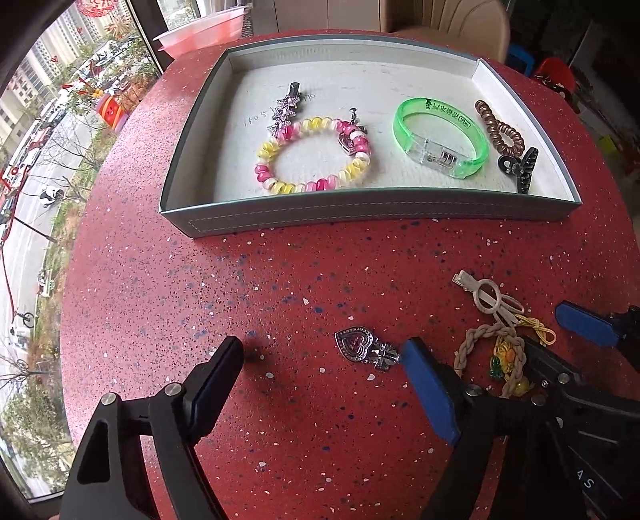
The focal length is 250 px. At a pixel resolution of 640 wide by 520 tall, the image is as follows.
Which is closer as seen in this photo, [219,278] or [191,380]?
[191,380]

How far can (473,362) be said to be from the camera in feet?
0.38

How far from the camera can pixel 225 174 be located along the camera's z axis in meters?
0.15

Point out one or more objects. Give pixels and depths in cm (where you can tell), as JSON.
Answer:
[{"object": "green bangle", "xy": [440, 136]}, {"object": "red speckled table", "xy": [160, 300], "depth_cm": 13.0}, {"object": "pink-and-yellow bead bracelet", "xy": [316, 156]}, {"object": "silver heart clip", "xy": [360, 348], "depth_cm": 11.8}, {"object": "grey tray", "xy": [360, 210], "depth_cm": 12.5}]

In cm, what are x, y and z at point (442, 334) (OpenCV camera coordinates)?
(6.6, 3.4, 12.2)

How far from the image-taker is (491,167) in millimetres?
149

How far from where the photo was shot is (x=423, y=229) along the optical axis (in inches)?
5.47

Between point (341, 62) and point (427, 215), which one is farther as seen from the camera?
point (341, 62)

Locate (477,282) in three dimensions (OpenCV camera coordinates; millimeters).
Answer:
(93, 6, 128)

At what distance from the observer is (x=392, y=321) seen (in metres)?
0.12

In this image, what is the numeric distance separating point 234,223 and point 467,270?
0.14m

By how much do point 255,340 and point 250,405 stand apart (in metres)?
0.04

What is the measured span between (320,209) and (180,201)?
0.08m

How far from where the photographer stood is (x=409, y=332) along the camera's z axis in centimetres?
12.3

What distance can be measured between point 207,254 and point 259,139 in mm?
91

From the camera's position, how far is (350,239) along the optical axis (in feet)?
0.45

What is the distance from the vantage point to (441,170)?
14.4 cm

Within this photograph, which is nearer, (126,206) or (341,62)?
(126,206)
